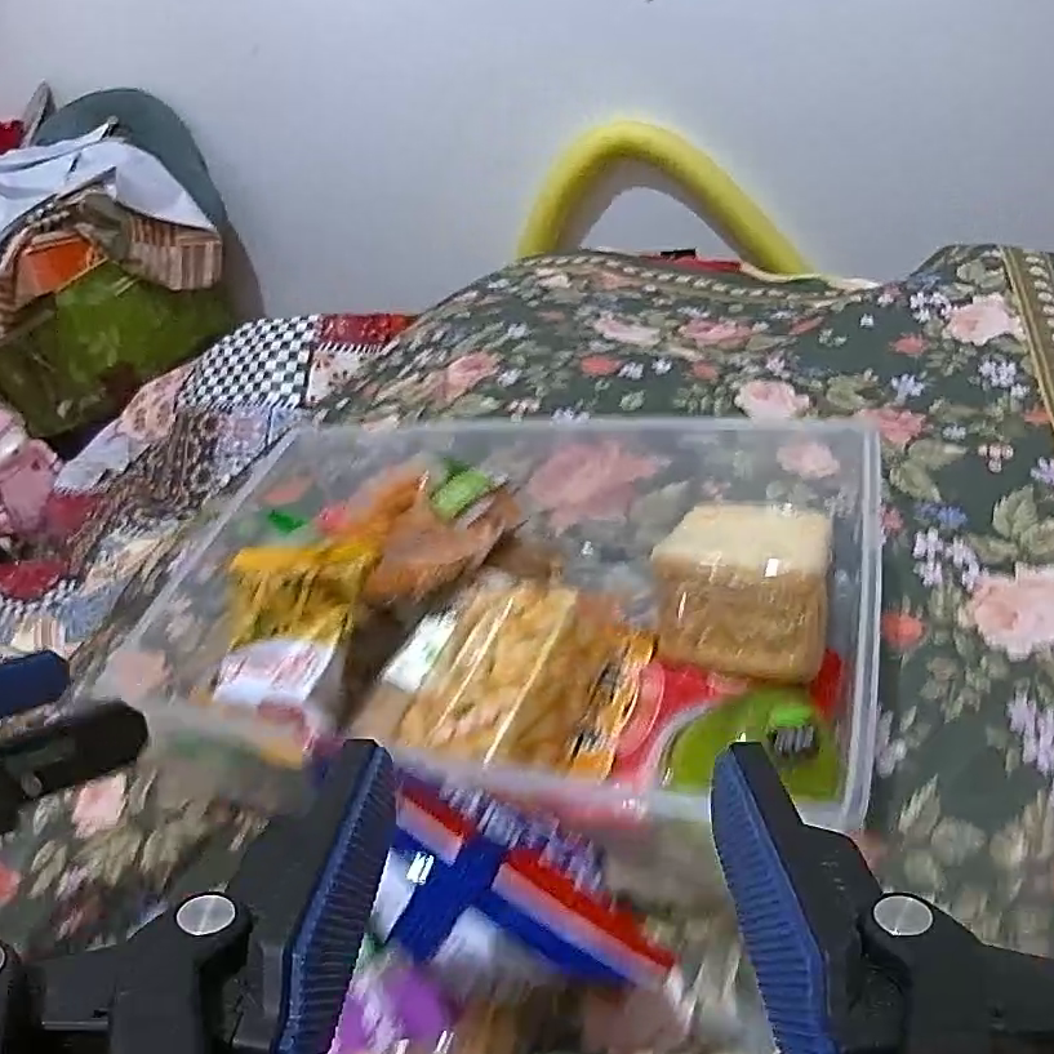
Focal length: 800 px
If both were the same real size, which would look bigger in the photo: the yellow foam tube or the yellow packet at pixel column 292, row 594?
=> The yellow packet.
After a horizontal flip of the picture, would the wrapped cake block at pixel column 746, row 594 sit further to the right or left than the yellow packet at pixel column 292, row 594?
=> Left.
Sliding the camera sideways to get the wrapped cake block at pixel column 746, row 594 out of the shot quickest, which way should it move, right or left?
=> Left.
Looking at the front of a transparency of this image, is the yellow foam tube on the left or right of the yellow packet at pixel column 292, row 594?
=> Right.
